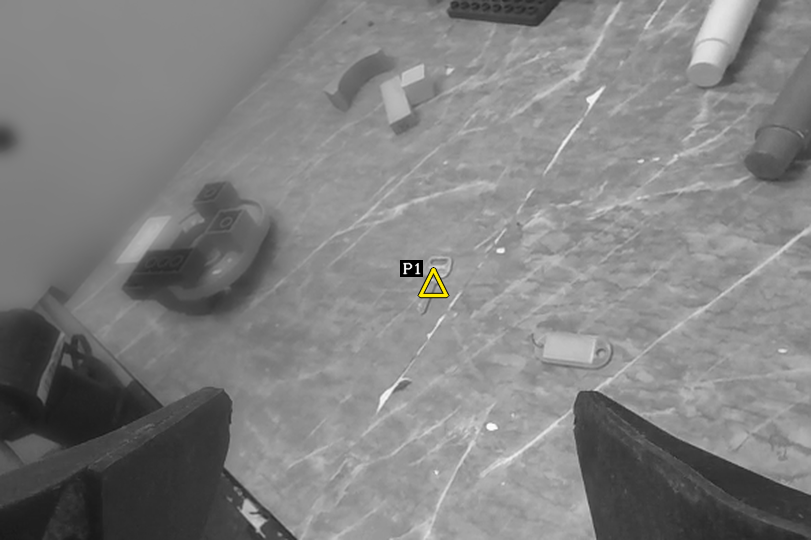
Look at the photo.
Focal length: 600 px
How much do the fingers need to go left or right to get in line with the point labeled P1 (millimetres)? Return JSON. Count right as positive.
{"right_mm": 15}
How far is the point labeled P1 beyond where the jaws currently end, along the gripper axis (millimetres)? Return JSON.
{"value_mm": 245}
